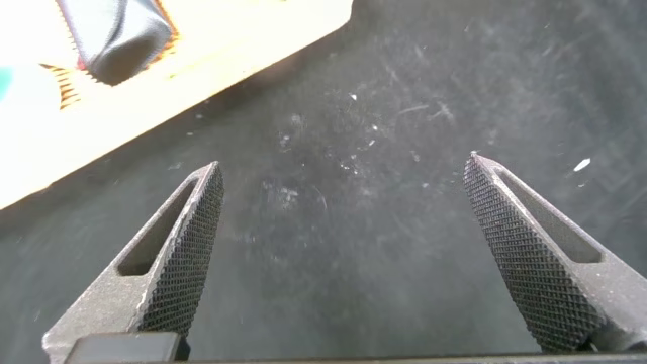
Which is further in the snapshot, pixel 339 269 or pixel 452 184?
pixel 452 184

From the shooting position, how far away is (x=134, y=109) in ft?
0.797

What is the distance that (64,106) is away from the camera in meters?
0.264

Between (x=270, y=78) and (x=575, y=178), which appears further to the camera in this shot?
(x=575, y=178)

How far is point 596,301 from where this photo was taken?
6.8cm

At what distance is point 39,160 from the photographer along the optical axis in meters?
0.228

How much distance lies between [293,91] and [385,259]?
0.581 feet

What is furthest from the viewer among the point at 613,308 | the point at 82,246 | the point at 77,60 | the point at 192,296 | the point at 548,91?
the point at 548,91

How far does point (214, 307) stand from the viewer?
25.9 centimetres

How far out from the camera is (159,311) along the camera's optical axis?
0.076 meters

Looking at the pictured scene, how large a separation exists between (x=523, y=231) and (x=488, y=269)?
0.812 feet

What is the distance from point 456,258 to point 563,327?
0.782 ft

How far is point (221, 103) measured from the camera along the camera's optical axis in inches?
11.70

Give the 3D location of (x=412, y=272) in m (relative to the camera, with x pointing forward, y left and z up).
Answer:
(0.291, -0.085, -0.082)

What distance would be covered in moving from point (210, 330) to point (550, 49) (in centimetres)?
46.9

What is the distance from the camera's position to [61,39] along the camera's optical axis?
0.903ft

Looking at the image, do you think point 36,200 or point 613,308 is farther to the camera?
point 36,200

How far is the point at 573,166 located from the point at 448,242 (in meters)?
0.178

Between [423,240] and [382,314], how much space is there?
0.249ft

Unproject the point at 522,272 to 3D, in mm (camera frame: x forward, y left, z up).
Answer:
(92, -58, -26)

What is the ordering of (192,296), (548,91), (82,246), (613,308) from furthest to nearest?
(548,91) → (82,246) → (192,296) → (613,308)

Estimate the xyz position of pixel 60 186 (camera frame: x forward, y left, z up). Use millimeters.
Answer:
(259, 206, -5)

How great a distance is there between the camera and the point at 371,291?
281 mm
